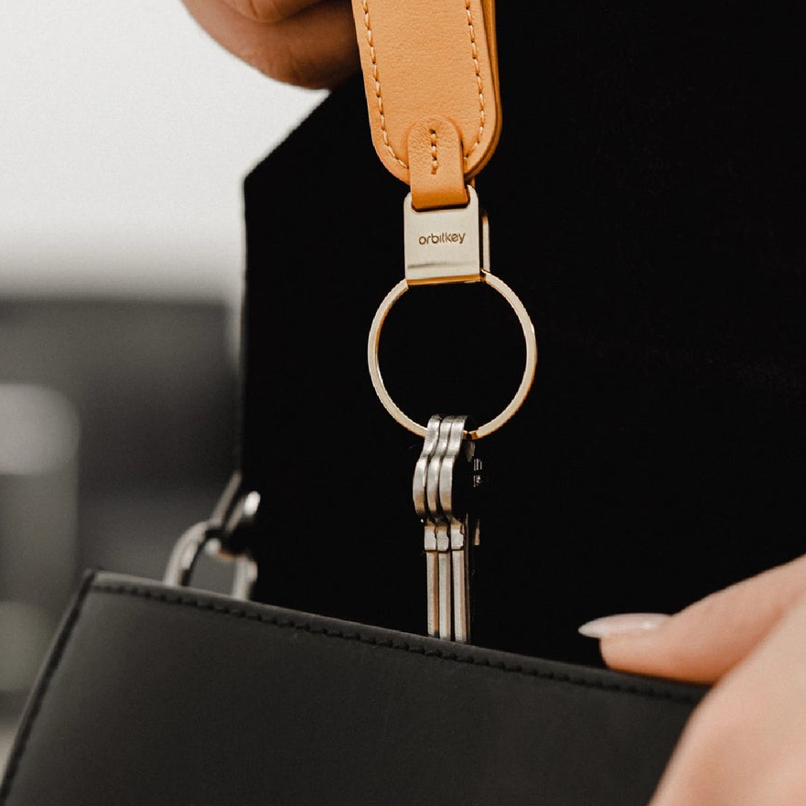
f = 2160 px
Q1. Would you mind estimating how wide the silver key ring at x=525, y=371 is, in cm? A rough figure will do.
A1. roughly 3 centimetres

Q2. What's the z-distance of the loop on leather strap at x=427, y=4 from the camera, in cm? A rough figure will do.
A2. Estimated at 38 centimetres.

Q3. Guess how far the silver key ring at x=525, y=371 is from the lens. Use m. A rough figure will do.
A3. Close to 0.37 metres.

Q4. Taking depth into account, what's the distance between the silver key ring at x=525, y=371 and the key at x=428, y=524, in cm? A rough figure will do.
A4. Close to 3 centimetres.

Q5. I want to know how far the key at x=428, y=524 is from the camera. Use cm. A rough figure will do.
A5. I'd say 37 centimetres.

